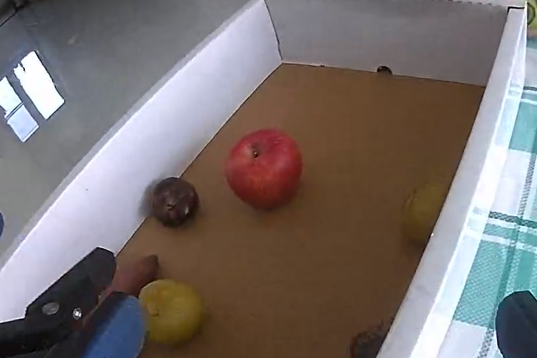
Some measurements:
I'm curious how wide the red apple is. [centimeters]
6.4

